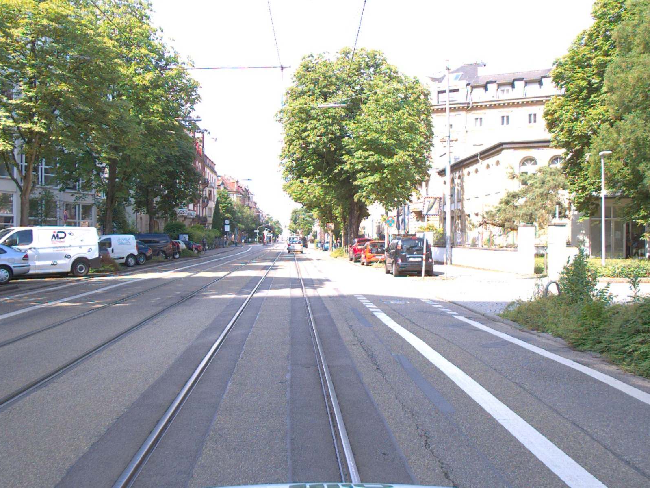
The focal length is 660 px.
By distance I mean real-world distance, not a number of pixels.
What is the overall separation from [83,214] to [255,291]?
4100 centimetres

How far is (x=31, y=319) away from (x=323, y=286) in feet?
32.7

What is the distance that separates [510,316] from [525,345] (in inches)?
158

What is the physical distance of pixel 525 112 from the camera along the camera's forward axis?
73396mm

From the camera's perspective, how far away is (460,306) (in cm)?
1676

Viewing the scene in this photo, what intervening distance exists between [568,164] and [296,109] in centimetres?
1953

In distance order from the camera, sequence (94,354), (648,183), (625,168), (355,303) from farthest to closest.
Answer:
(625,168) > (648,183) > (355,303) > (94,354)

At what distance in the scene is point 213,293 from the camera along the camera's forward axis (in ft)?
57.8

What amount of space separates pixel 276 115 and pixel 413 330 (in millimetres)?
42289

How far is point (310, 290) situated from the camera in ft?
62.7

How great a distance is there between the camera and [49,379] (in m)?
7.09

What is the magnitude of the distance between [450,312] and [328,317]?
3550mm

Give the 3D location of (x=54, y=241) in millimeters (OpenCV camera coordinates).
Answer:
(-10725, -104, 25740)

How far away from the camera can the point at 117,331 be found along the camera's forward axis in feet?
34.7

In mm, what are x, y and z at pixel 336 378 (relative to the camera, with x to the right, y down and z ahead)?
(121, 1408, 7222)

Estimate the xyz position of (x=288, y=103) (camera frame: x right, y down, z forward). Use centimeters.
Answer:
(-291, -1054, 5151)

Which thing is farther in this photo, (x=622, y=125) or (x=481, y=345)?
(x=622, y=125)

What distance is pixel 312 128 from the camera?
48.6 meters

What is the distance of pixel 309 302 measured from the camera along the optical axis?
15.4m

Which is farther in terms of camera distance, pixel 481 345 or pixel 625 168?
pixel 625 168

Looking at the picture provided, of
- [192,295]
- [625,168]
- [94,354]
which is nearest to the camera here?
[94,354]

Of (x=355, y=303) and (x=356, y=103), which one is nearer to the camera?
(x=355, y=303)

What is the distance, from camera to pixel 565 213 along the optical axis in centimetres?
4620
